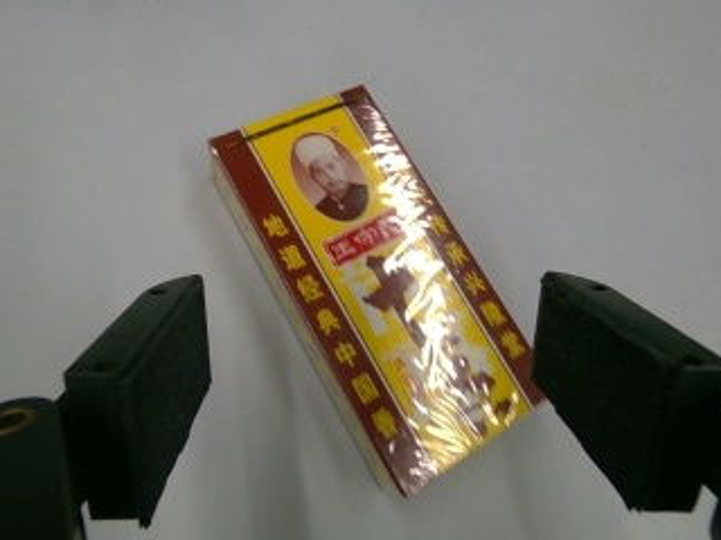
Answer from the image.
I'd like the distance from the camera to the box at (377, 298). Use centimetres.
Roughly 15.0 cm.
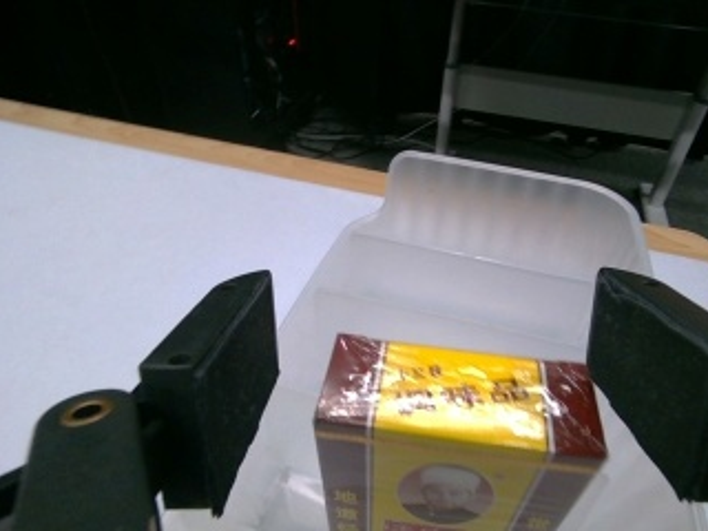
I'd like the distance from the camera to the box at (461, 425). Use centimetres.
Roughly 9.4 cm.
